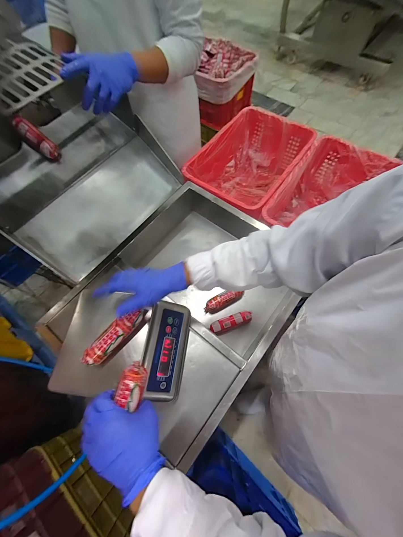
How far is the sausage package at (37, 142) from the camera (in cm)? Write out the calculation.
Edges: (12, 119), (60, 160)
Real size ~ 16.9 cm
Apparent size = sqrt((60 - 12)**2 + (160 - 119)**2) = 63 px
Focal length ~ 210 px
Depth = focal length * real size / apparent size = 210 * 16.9 / 63 = 56.3 cm
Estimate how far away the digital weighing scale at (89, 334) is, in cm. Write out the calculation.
Edges: (123, 294), (58, 391)
Real size ~ 27.6 cm
Apparent size = sqrt((123 - 58)**2 + (391 - 294)**2) = 117 px
Depth = focal length * real size / apparent size = 210 * 27.6 / 117 = 49.5 cm
